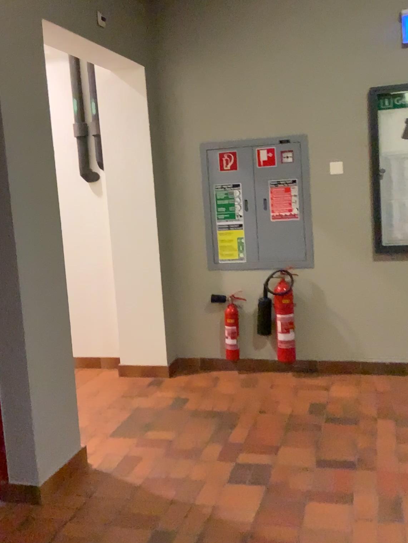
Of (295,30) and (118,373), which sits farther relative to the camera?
(118,373)

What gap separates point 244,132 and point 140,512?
2619 mm

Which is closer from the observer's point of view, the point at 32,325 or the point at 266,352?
the point at 32,325

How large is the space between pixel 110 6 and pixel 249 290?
7.10 feet

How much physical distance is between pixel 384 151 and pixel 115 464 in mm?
2594

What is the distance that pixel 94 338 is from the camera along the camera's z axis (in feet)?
15.5

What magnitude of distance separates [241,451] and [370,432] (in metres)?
0.72

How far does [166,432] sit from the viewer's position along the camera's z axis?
133 inches

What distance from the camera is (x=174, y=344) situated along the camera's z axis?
4477 mm

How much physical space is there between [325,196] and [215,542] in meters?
2.44

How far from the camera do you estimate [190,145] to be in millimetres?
4210

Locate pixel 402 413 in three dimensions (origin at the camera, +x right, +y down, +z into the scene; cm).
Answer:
(117, 83, 336)

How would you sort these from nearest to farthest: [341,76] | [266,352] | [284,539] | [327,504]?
[284,539] < [327,504] < [341,76] < [266,352]

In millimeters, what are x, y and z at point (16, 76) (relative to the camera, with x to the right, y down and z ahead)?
(-854, -891, 2575)

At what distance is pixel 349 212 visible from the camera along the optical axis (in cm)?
395

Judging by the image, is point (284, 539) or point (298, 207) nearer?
point (284, 539)

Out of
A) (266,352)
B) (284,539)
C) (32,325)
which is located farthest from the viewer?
(266,352)

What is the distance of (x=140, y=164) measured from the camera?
415 centimetres

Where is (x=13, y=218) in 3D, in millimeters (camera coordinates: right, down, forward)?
(-853, -241, 2575)

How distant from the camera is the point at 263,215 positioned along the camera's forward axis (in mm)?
4135

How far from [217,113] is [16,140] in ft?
6.21

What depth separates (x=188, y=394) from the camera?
392 cm

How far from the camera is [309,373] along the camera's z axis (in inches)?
162
